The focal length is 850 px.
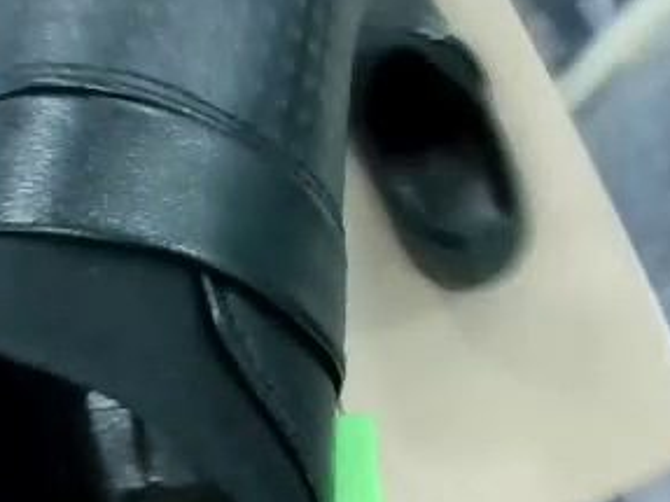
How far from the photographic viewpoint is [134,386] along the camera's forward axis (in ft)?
0.31

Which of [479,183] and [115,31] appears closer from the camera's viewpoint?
[115,31]

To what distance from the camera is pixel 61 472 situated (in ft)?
0.45

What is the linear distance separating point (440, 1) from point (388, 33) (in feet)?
0.38

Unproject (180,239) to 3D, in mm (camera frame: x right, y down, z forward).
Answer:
(-18, -1, 99)

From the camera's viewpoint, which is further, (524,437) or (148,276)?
(524,437)

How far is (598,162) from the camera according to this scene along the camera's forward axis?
1.39 m

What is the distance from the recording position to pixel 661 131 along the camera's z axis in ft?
4.54

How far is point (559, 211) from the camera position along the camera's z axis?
18.94 inches

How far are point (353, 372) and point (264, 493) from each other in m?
0.38

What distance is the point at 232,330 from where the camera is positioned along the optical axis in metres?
0.10

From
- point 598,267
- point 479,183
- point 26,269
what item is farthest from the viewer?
point 598,267

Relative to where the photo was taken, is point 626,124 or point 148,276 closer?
point 148,276

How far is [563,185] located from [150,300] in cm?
41.8

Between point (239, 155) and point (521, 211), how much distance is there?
0.31m

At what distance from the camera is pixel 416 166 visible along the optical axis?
0.46 metres

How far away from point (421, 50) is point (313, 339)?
12.30 inches

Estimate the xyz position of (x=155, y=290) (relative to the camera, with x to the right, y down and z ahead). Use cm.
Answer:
(-2.1, 0.5, 9.7)

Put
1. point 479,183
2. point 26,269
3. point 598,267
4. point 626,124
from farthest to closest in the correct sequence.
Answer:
1. point 626,124
2. point 598,267
3. point 479,183
4. point 26,269

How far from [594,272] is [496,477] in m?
0.13

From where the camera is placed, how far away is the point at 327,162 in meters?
0.12

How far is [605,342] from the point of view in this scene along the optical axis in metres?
0.47

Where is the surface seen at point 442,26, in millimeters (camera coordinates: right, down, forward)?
(59, -122, 449)
